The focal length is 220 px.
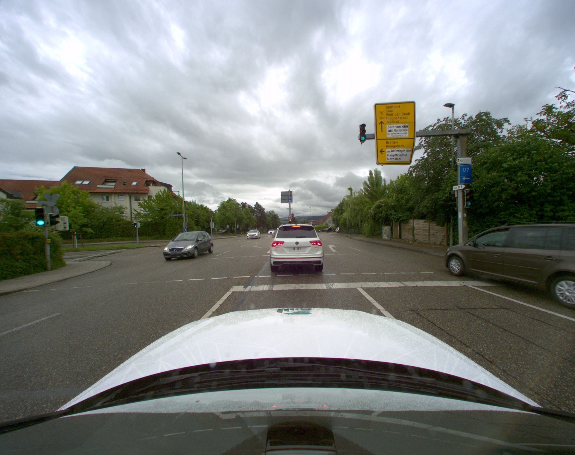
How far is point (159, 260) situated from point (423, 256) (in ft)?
48.5

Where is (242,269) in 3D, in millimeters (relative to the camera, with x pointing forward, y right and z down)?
(8095, -1845, 1598)

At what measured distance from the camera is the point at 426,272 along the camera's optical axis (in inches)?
278

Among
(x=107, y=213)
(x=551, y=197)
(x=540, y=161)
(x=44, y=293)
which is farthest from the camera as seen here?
(x=107, y=213)

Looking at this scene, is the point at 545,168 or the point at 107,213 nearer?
the point at 545,168

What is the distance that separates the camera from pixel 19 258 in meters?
8.71

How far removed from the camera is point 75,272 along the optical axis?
9.53m

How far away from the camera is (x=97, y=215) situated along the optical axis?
3448cm

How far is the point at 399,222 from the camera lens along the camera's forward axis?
19.1 m

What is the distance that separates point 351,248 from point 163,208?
32.4m

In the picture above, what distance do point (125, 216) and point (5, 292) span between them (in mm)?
41431

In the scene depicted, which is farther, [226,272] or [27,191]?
[27,191]

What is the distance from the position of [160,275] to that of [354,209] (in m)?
31.1

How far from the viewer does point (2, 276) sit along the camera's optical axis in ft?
26.1

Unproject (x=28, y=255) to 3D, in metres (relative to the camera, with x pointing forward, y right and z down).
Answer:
(9.39, -11.46, 1.25)

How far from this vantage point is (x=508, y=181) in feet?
29.0

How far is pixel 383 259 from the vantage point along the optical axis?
398 inches

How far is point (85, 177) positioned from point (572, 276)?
2322 inches

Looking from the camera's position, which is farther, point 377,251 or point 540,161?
point 377,251

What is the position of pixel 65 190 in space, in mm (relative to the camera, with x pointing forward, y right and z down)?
(33985, -35726, -5574)

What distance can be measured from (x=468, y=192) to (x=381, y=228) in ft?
42.4

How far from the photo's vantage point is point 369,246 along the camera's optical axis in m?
16.5

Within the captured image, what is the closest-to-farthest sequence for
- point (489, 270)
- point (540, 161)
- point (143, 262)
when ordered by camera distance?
point (489, 270), point (540, 161), point (143, 262)
